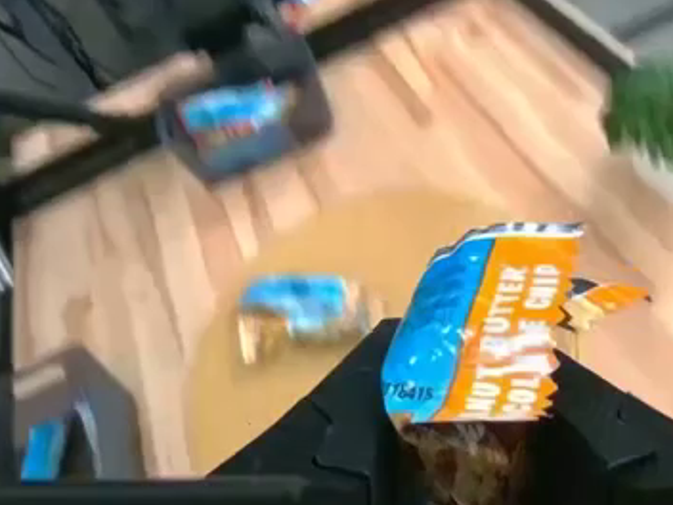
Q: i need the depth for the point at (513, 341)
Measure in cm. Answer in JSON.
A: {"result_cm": 7.7}
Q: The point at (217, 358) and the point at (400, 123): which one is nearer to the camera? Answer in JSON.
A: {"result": "point at (217, 358)"}
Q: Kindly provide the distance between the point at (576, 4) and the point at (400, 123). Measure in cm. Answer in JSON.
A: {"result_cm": 166.8}
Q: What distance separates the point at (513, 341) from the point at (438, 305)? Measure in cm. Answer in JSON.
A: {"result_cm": 1.2}
